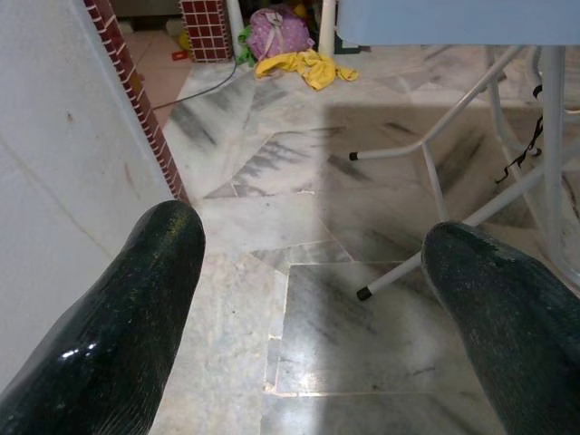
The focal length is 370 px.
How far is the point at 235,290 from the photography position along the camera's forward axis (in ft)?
3.02

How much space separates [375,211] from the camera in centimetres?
104.6

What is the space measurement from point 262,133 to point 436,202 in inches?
24.19

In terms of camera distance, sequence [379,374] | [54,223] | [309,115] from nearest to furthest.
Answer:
[54,223]
[379,374]
[309,115]

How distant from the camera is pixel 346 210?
3.455 feet

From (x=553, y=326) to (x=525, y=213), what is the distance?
44.68 inches

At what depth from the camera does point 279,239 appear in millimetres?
1003

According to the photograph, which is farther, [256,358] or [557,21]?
[256,358]

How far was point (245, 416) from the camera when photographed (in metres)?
0.75

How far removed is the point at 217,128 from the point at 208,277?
1.934ft

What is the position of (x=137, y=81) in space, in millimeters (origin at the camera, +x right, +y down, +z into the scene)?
(-325, -282, 773)

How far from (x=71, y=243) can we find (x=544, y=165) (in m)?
0.82

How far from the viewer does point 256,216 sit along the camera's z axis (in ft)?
3.47

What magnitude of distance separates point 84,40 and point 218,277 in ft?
1.91

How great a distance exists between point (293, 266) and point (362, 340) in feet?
0.81

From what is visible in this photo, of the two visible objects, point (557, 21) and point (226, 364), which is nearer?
point (557, 21)

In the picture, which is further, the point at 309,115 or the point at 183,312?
the point at 309,115

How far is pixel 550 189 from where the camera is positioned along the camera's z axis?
2.155 feet

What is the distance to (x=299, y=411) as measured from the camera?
75.4cm

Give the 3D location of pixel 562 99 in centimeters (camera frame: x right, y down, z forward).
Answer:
(38.7, -16.6, 52.5)

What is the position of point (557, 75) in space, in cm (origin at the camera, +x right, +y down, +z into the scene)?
(36.4, -19.1, 50.3)

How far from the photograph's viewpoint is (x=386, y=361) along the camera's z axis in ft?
2.65

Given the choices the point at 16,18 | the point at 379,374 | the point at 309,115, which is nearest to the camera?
the point at 16,18
